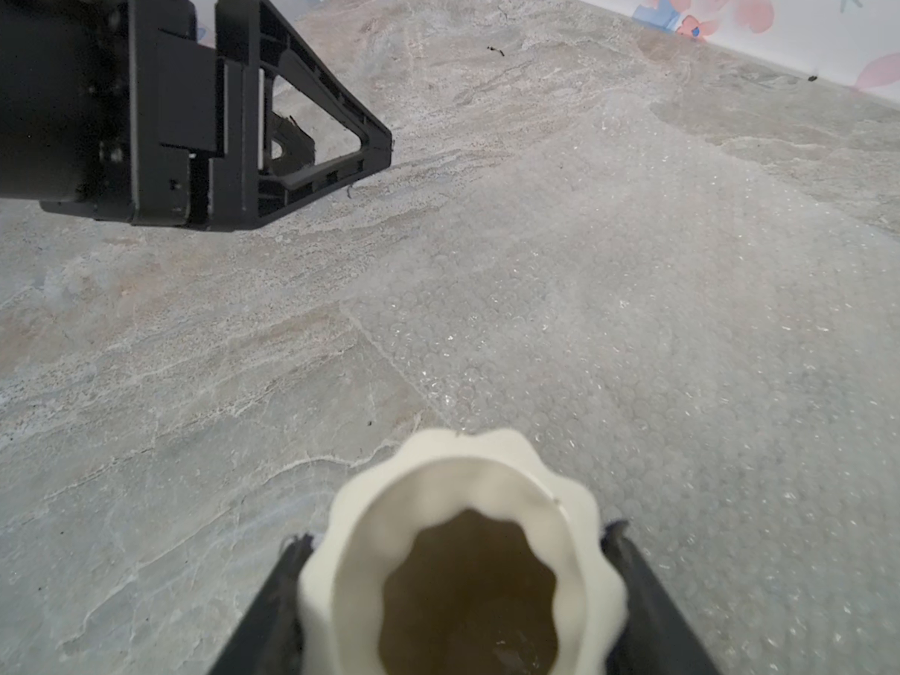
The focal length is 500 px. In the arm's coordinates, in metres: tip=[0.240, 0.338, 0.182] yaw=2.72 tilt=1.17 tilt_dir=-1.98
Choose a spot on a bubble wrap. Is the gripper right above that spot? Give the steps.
Bubble wrap: pixel (777, 391)
Spot straight below the gripper: (510, 666)
Gap right in the picture ≈ 0.160 m
Gap up in the picture ≈ 0.124 m
Picture right, in the arm's axes = (cos(yaw), sin(yaw)) = (cos(2.72), sin(2.72)) = (-0.912, 0.409)
Picture up, in the arm's axes = (-sin(yaw), cos(yaw)) = (-0.409, -0.912)
Move = gap right × picture right + gap up × picture up = 0.160 × (-0.912, 0.409) + 0.124 × (-0.409, -0.912) = (-0.197, -0.048) m
New position = tip + move = (0.240, 0.338) + (-0.197, -0.048) = (0.043, 0.290) m
Distance to move = √((-0.197)² + (-0.048)²) = 0.203 m
Lined up (within 0.02 m)? 0.203 ≥ 0.02, so no
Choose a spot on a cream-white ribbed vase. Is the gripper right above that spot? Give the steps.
Cream-white ribbed vase: pixel (345, 577)
Spot straight below the gripper: (510, 666)
Gap right in the picture ≈ -0.024 m
Gap up in the picture ≈ -0.005 m, ignoring height (the point only appears above the landing spot because of the viewpoint)
Picture right, in the arm's axes = (cos(yaw), sin(yaw)) = (cos(2.72), sin(2.72)) = (-0.912, 0.409)
Picture up, in the arm's axes = (-sin(yaw), cos(yaw)) = (-0.409, -0.912)
Move = gap right × picture right + gap up × picture up = -0.024 × (-0.912, 0.409) + (-0.005) × (-0.409, -0.912) = (0.024, -0.005) m
New position = tip + move = (0.240, 0.338) + (0.024, -0.005) = (0.264, 0.333) m
Distance to move = √(0.024² + (-0.005)²) = 0.025 m
Lined up (within 0.02 m)? 0.025 ≥ 0.02, so no
